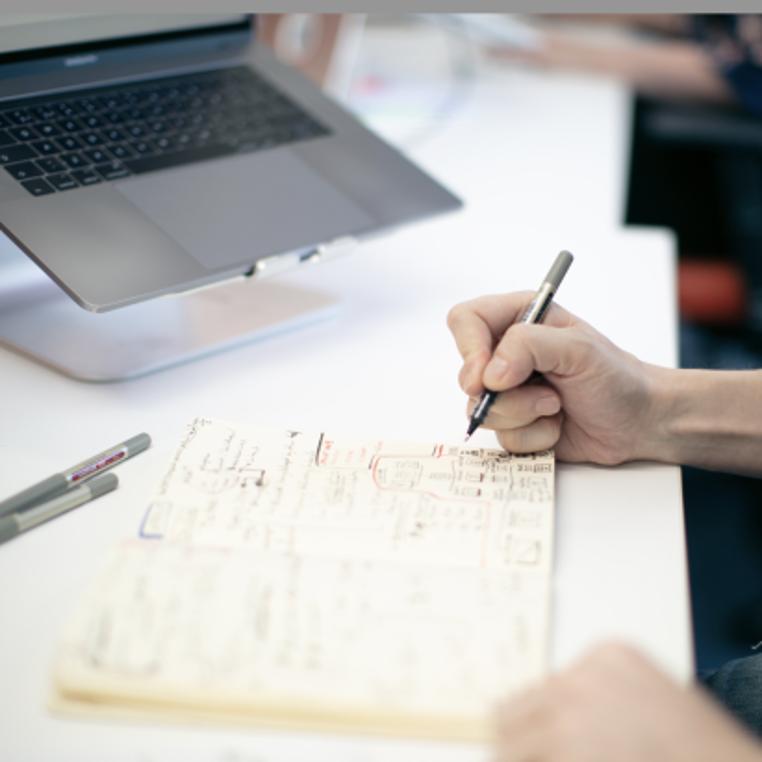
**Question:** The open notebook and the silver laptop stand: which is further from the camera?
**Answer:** the silver laptop stand

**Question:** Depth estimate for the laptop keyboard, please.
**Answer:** 950 millimetres

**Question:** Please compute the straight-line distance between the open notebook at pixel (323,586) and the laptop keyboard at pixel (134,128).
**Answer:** 415 millimetres

